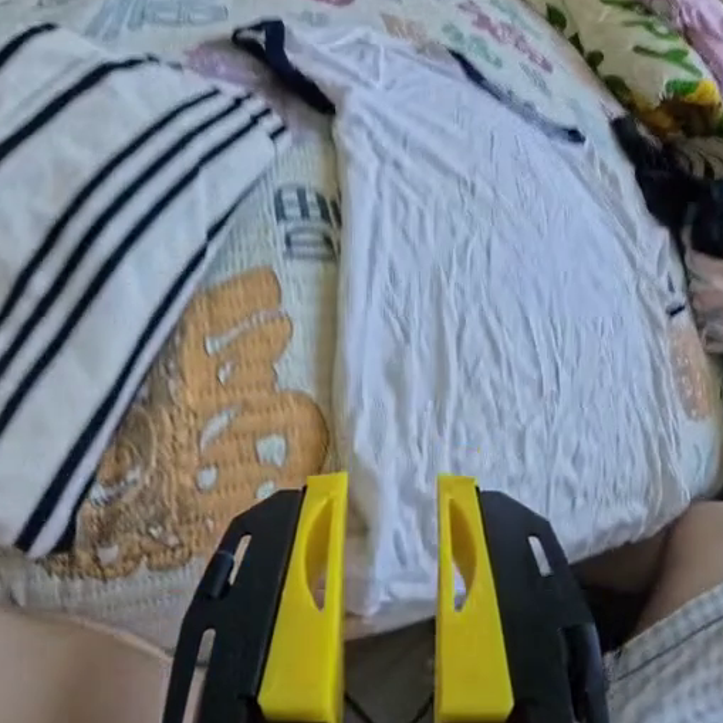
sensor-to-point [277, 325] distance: 9.6 in
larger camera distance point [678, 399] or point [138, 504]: point [678, 399]
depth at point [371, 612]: 8.3 in
